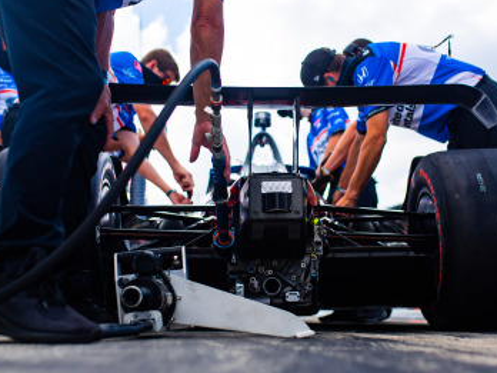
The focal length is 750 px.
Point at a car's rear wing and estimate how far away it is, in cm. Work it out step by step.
Pixel: (327, 97)
Edges: (113, 92), (490, 100)
Apparent size = √((490 − 113)² + (100 − 92)²) = 377 px
Physical size ≈ 111.6 cm
Depth = focal length × physical size / apparent size = 750 × 111.6 / 377 = 222.0 cm
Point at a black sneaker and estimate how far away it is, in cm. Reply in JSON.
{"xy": [32, 315], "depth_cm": 163.5}
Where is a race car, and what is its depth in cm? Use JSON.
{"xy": [332, 247], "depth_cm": 237.9}
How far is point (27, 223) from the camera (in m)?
1.725
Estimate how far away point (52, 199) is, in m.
1.771
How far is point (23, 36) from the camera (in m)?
1.818
